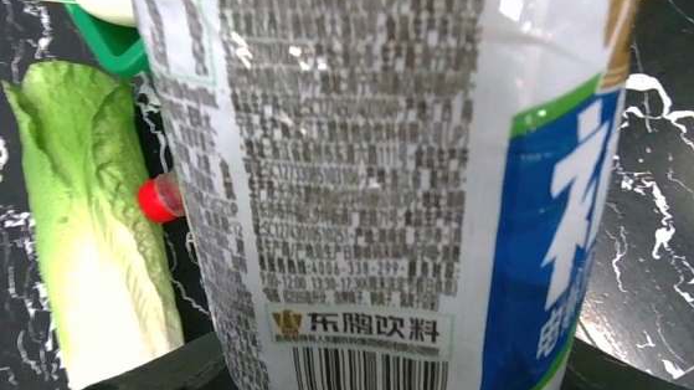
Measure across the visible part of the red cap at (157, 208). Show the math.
Physical size ≈ 3.0 cm
Edge pixels: (143, 185), (165, 222)
Apparent size = √((165 - 143)² + (222 - 185)²) = 43 px
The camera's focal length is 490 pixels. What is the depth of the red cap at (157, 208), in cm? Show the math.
Distance from the camera = focal length × physical size / apparent size = 490 × 3.0 / 43 = 34.2 cm
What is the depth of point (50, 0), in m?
0.435
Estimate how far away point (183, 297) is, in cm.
37.9
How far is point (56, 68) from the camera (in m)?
0.345
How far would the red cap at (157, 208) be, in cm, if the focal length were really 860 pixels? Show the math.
Distance from the camera = focal length × physical size / apparent size = 860 × 3.0 / 43 = 60.0 cm
